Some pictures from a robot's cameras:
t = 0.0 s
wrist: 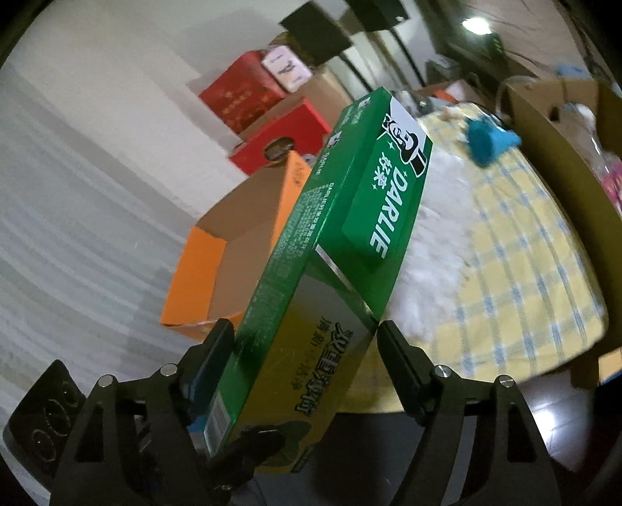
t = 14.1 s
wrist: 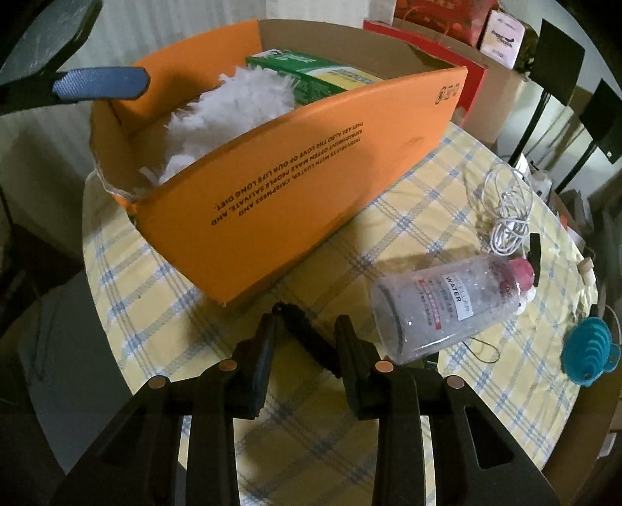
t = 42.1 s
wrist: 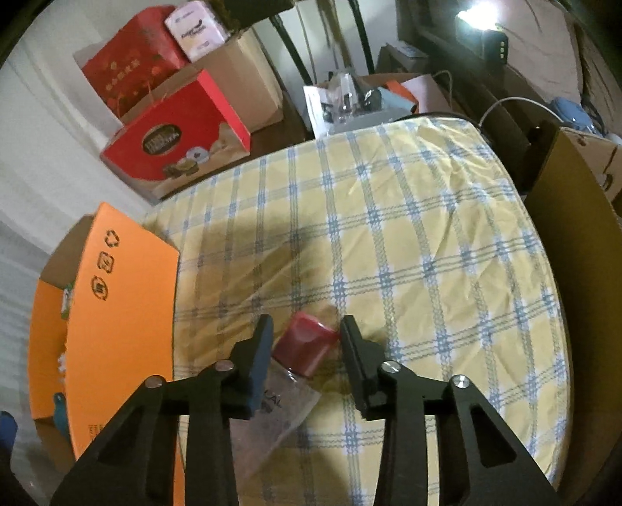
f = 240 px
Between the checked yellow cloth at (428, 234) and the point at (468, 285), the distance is 0.04 meters.
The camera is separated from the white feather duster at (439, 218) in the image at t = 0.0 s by 0.17 meters.
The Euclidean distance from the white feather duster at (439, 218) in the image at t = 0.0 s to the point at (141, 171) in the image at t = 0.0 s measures 0.54 meters.
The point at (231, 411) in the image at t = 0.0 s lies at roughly 0.08 meters from the camera.
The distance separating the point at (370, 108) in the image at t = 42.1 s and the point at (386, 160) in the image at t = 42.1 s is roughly 0.32 meters.
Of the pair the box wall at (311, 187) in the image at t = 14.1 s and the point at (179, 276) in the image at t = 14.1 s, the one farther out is the point at (179, 276) in the image at t = 14.1 s.
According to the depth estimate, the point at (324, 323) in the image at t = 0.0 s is 0.09 meters from the camera.
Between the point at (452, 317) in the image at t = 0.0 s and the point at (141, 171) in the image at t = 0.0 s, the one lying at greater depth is the point at (141, 171) in the image at t = 0.0 s.
